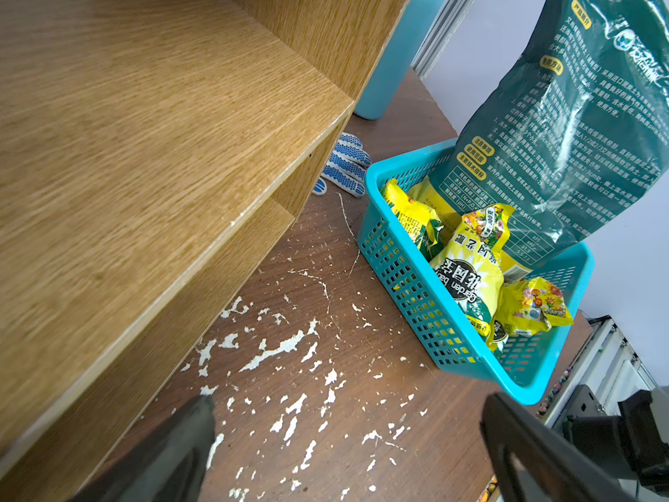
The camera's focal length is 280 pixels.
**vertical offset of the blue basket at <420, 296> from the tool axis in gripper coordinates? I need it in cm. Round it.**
down 10 cm

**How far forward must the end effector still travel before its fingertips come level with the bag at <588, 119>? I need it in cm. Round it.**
26 cm

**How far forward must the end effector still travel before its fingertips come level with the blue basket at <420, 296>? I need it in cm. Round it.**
19 cm

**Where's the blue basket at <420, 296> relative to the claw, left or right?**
right

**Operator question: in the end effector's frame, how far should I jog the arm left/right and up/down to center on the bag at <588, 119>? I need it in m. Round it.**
right 0.26 m and up 0.07 m

